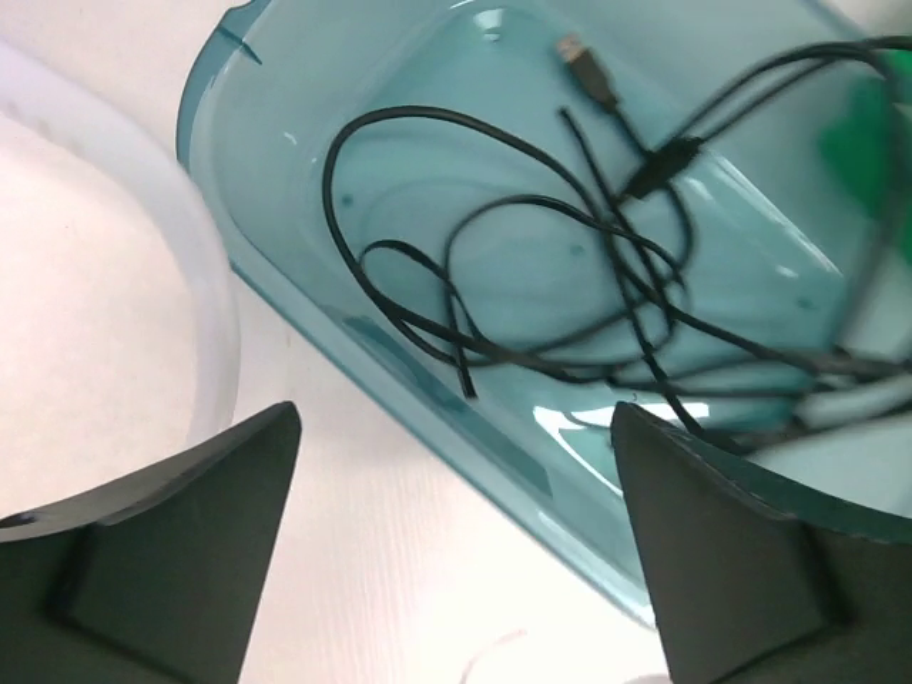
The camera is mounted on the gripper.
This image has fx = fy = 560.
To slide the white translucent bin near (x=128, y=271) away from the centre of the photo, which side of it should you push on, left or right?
Right

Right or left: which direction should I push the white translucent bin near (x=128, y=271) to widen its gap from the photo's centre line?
Left

